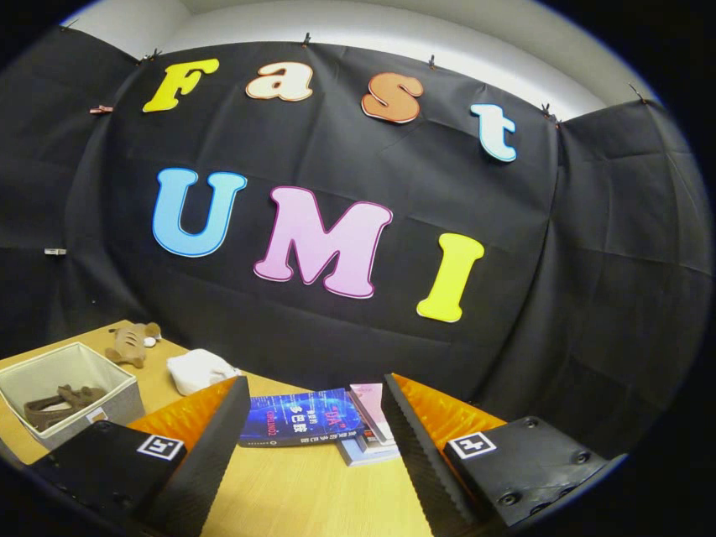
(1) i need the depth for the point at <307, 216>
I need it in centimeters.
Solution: 76.9
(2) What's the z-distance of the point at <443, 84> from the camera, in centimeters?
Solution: 73.9
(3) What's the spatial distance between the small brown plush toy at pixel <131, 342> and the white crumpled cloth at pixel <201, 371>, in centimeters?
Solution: 28.4
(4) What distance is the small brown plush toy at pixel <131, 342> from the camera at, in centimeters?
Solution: 55.3
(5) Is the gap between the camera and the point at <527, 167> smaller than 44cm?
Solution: no
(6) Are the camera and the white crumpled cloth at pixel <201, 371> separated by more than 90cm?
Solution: no
